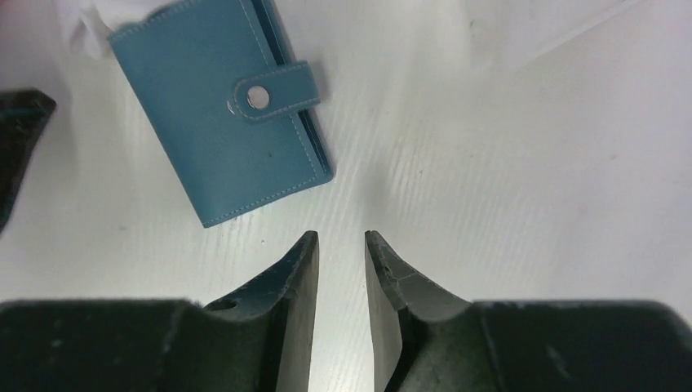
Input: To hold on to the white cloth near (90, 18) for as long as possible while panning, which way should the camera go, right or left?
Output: left
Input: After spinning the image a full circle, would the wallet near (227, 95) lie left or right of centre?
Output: left
